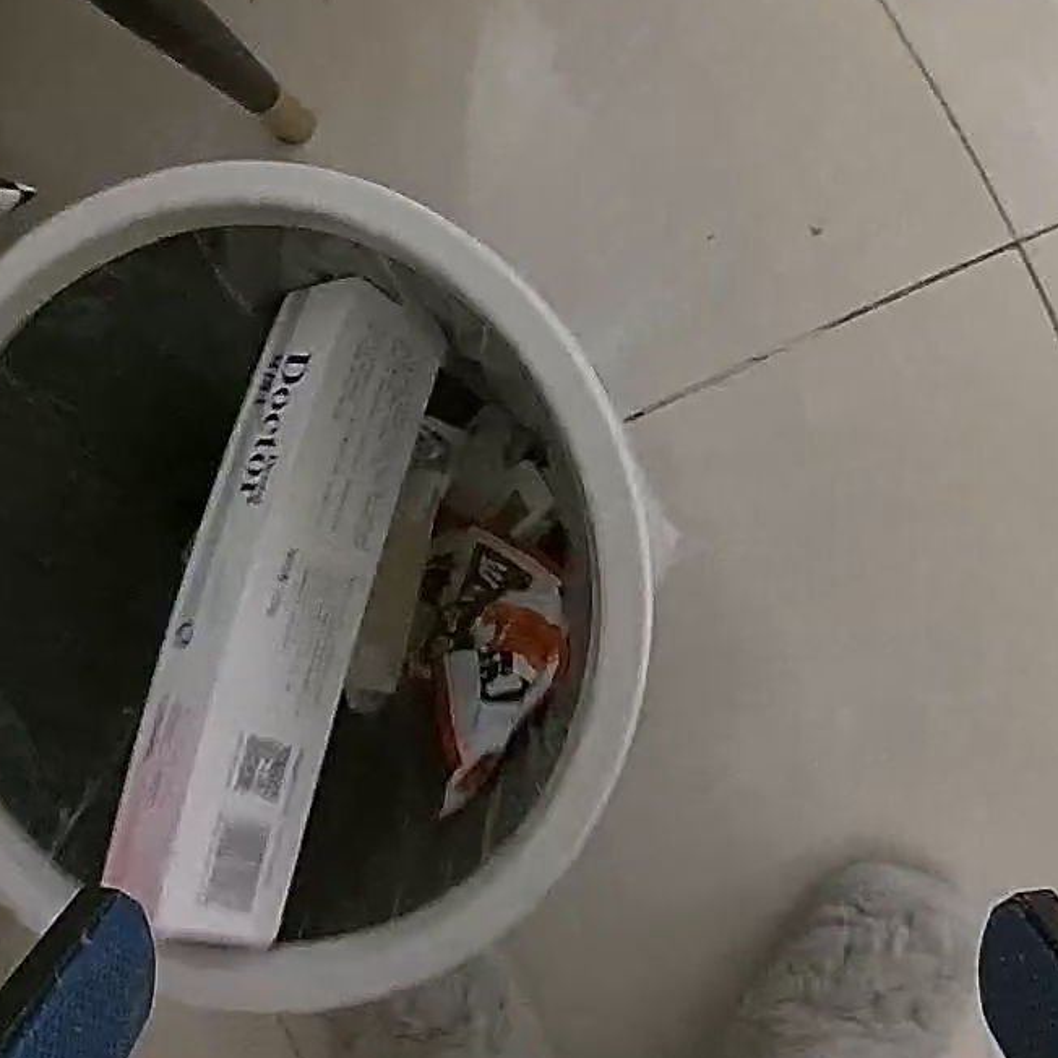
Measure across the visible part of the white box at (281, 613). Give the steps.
Actual size ≈ 5.5 cm
Opposite edges: (182, 585), (353, 635)
Size in pixels = √((353 - 182)² + (635 - 585)²) = 178 px
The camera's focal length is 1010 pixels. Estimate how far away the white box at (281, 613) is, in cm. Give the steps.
Depth = focal length · actual size / size in pixels = 1010 · 5.5 / 178 = 31.2 cm
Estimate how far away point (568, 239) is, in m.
0.488
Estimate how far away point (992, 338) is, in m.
0.479
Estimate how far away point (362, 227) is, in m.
0.244
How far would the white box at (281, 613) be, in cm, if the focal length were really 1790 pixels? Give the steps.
Depth = focal length · actual size / size in pixels = 1790 · 5.5 / 178 = 55.3 cm
